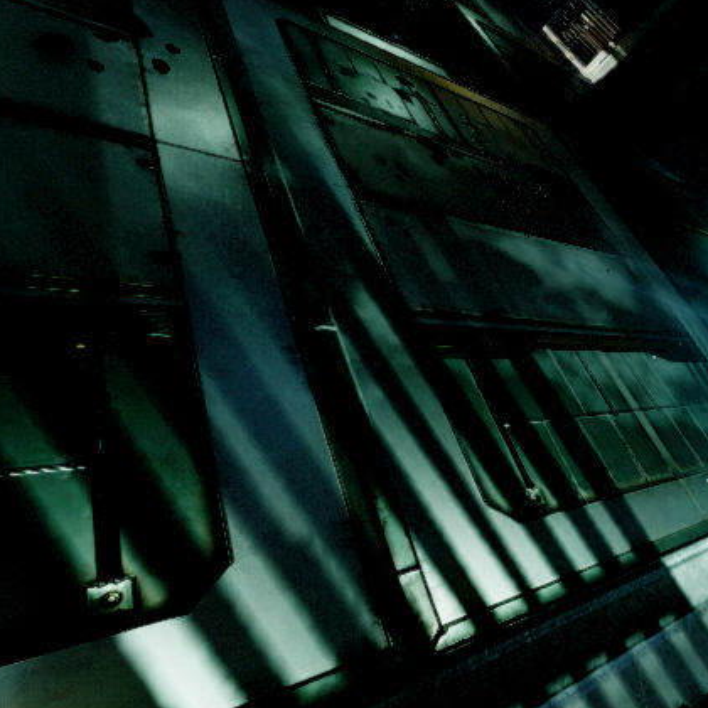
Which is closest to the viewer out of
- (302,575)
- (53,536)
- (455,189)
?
(53,536)

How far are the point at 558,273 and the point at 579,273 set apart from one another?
0.83ft

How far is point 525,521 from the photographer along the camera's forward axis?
191 centimetres

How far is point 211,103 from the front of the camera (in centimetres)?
223

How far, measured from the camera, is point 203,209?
1.85m

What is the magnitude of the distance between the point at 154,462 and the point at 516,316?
6.19 feet

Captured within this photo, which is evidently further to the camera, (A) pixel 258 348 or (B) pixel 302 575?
(A) pixel 258 348

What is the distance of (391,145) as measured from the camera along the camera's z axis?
9.66 feet

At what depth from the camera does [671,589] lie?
216 centimetres

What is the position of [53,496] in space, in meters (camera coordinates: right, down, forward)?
(-0.64, 0.29, 1.15)

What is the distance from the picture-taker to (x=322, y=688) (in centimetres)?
127

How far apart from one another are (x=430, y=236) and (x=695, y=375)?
6.80 ft

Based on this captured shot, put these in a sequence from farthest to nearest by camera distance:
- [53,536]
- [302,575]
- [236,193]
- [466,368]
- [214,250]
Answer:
[466,368]
[236,193]
[214,250]
[302,575]
[53,536]

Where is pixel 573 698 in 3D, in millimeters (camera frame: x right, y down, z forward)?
(604, 940, 1642)

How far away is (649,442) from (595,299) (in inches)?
37.7

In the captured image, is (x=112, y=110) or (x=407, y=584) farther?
(x=112, y=110)

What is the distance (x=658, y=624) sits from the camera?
2008 millimetres

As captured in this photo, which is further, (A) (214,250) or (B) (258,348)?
(A) (214,250)

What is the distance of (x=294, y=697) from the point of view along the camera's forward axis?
1232 mm

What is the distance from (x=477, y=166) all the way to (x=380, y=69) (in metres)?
0.96

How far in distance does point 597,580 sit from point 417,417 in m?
0.82

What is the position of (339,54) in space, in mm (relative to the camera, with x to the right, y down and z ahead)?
(-97, -1953, 3307)

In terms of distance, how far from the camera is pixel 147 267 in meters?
1.58
